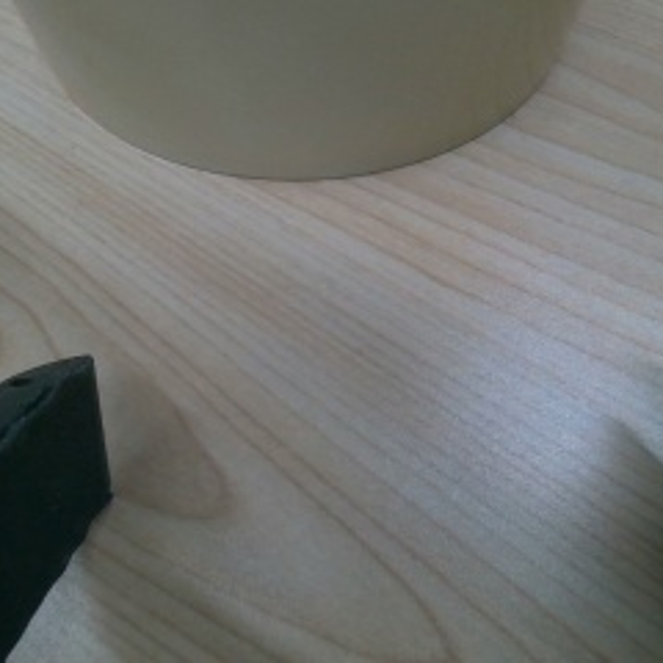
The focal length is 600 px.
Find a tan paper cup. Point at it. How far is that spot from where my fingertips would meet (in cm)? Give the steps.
Where the fingertips would meet: at (383, 366), depth ~ 11.2 cm
Tan paper cup: at (258, 89), depth ~ 10.4 cm
Ahead = object depth - fingertip depth = 10.4 - 11.2 = -0.8 cm
Right of the fingertips ~ -2.2 cm
Down from the fingertips ~ -4.9 cm
Distance = sqrt(ahead**2 + right**2 + down**2) = sqrt((-0.8)**2 + (-2.2)**2 + (-4.9)**2) = 5.4 cm
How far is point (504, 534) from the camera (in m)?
0.09
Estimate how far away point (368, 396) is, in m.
0.10
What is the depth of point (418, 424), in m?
0.10
